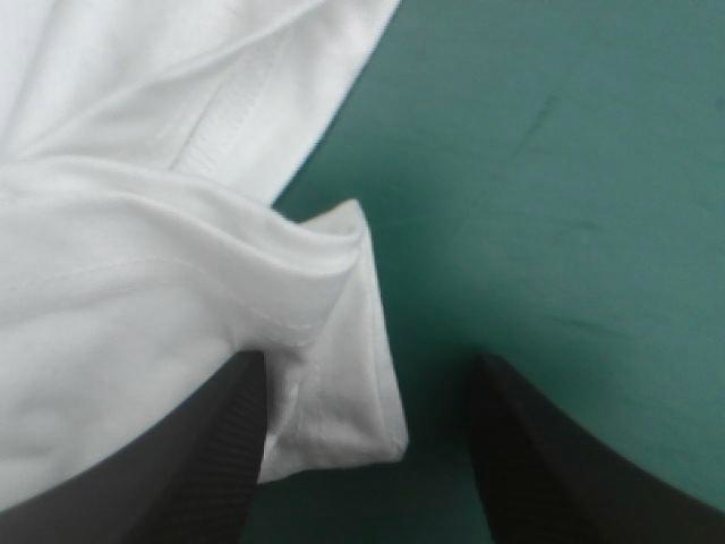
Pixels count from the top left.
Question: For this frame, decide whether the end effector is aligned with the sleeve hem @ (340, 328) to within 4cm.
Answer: Yep

